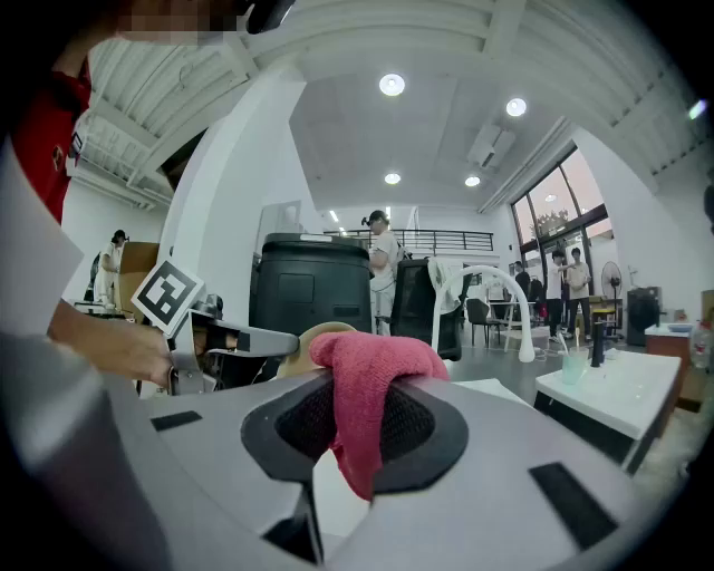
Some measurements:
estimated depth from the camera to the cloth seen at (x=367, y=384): 80 millimetres
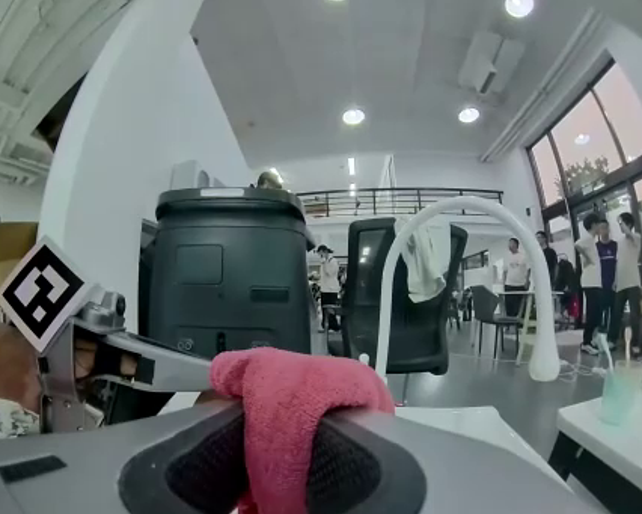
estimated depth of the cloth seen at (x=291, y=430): 69 millimetres
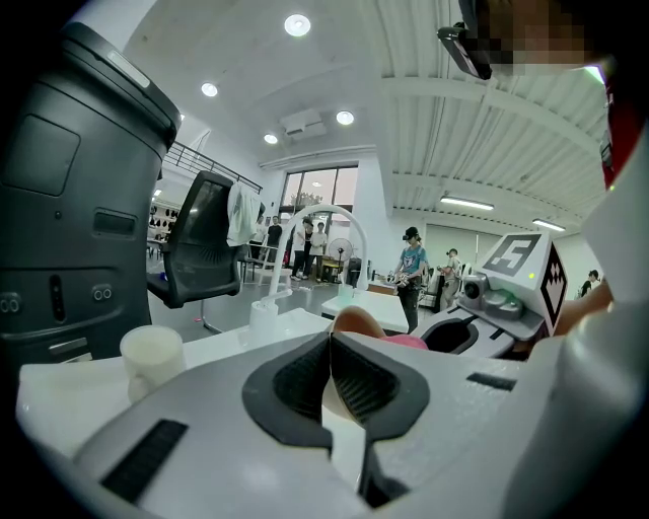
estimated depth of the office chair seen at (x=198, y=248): 611 millimetres
